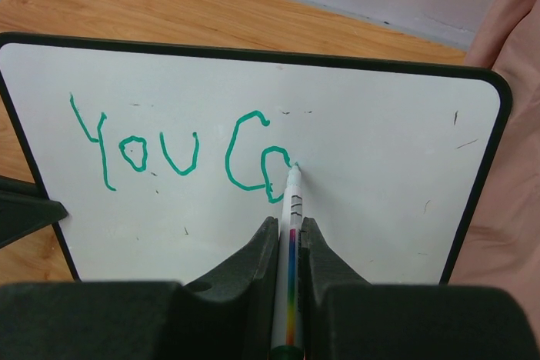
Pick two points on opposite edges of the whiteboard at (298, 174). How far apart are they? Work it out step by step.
Actual size ≈ 29.3 cm
Edges: (26, 155), (481, 188)
Size in pixels = sqrt((481 - 26)^2 + (188 - 155)^2) = 456 px
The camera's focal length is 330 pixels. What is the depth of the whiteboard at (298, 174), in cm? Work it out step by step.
Depth = focal length * actual size / size in pixels = 330 * 29.3 / 456 = 21.2 cm
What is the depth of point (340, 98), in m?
0.180
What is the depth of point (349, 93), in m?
0.177
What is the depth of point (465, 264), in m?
0.275
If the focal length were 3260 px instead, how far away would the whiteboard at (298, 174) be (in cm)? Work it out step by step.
Depth = focal length * actual size / size in pixels = 3260 * 29.3 / 456 = 209.5 cm
